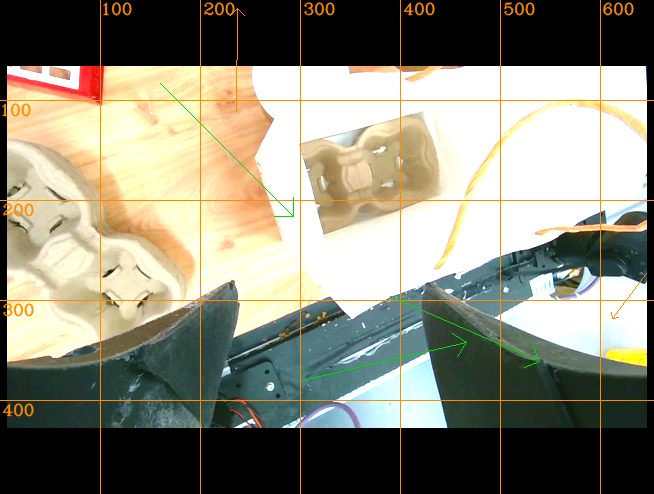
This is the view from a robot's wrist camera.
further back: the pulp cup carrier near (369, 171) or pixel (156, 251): The pulp cup carrier near (369, 171)
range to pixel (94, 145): 13.6 in
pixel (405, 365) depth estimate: 19.7 in
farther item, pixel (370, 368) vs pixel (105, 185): Pixel (370, 368)
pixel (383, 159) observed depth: 17.4 in
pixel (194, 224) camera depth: 15.3 in
